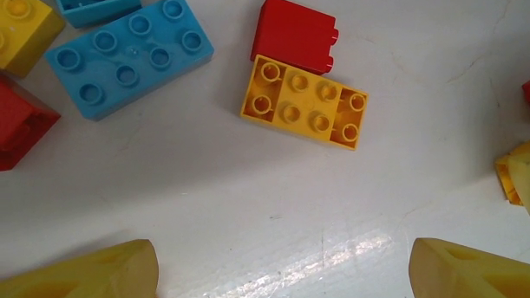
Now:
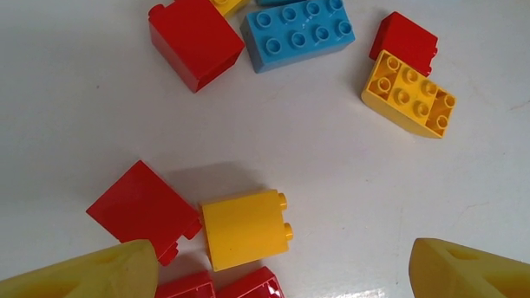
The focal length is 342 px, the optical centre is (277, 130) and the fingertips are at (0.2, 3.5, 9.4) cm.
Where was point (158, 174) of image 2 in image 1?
out of view
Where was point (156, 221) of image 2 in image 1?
out of view
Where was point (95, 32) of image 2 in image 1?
out of view
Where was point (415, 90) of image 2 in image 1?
[309, 98]
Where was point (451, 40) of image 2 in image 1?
[361, 10]
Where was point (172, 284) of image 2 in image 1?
out of view
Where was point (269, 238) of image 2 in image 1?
out of view
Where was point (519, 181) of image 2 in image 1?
[466, 167]
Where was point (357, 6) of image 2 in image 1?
out of view
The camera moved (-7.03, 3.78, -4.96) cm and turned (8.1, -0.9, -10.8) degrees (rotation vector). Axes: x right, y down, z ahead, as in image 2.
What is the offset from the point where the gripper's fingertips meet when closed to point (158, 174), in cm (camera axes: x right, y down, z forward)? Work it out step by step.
Same point in image 1: out of view, so can't triangulate
Depth ≈ 18.7 cm
Right of the camera = (x − centre x) × depth ÷ focal length = (158 − 277) × 18.7 ÷ 342 = -6.5 cm
Down from the camera = (y − centre y) × depth ÷ focal length = (174 − 130) × 18.7 ÷ 342 = 2.4 cm
Offset = (right, down, depth) − fingertips = (-6.5, 2.4, 18.7) − (0.2, 3.5, 9.4) = (-6.7, -1.1, 9.3) cm
Would the fingertips close on that exact spot? no
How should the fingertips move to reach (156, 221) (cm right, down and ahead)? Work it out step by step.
Same point in image 1: out of view, so can't triangulate
Depth ≈ 15.4 cm
Right of the camera = (x − centre x) × depth ÷ focal length = (156 − 277) × 15.4 ÷ 342 = -5.4 cm
Down from the camera = (y − centre y) × depth ÷ focal length = (221 − 130) × 15.4 ÷ 342 = 4.1 cm
Offset = (right, down, depth) − fingertips = (-5.4, 4.1, 15.4) − (0.2, 3.5, 9.4) = (-5.6, 0.6, 6.0) cm
Would the fingertips close on that exact spot? no
